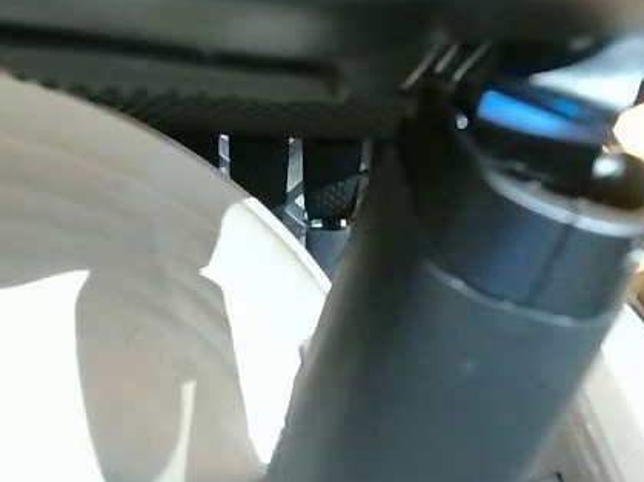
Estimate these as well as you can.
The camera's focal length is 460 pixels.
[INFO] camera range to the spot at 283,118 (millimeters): 73
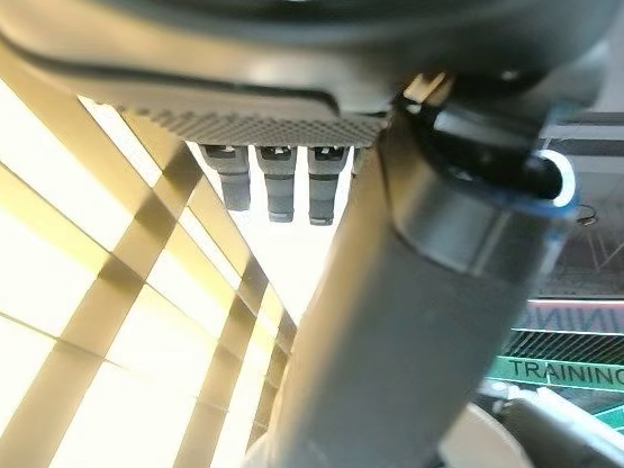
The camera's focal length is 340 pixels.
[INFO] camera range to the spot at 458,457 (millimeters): 227
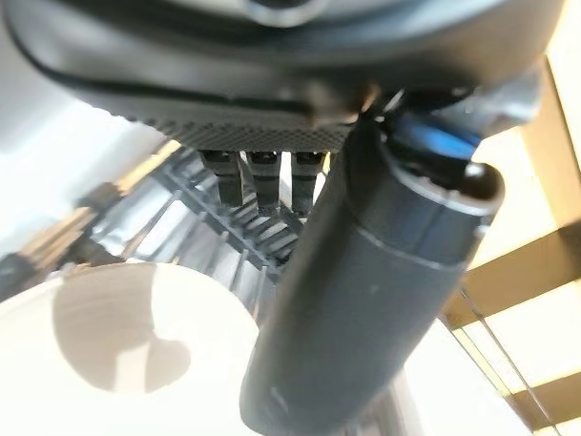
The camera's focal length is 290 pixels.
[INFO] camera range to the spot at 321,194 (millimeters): 64
